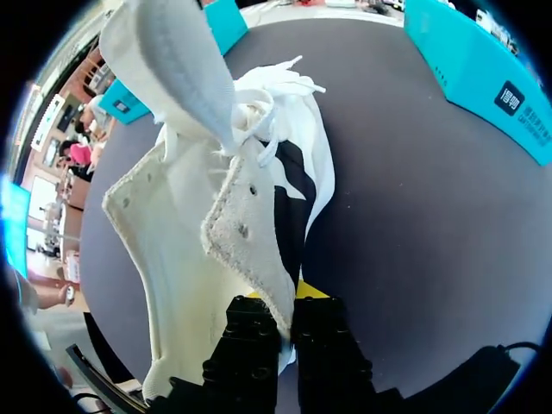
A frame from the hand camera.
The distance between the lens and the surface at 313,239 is 15 centimeters.
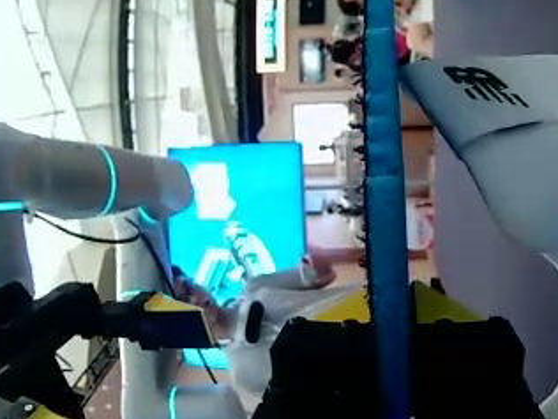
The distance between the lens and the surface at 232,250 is 164 centimeters.
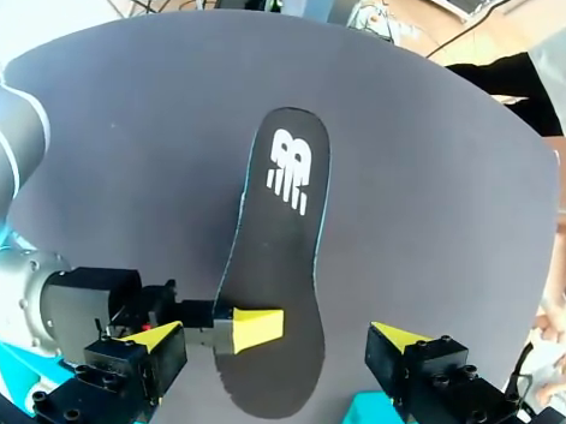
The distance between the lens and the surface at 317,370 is 17 centimeters.
